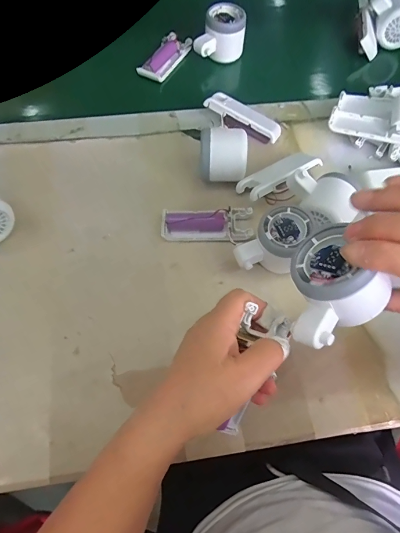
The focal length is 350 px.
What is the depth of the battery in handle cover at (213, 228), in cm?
40.2
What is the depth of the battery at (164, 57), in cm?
52.1
